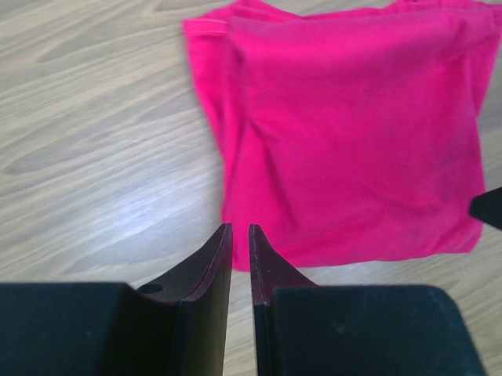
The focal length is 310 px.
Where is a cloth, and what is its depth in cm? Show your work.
Position in the image: (342, 113)
Edges: (214, 135), (478, 135)
Apparent size = 478 − 214 = 264 px
Real size ≈ 21.6 cm
Distance = focal length × real size ÷ apparent size = 310 × 21.6 ÷ 264 = 25.4 cm
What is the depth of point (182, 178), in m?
0.255
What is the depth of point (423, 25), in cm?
21.8
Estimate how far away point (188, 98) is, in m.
0.250
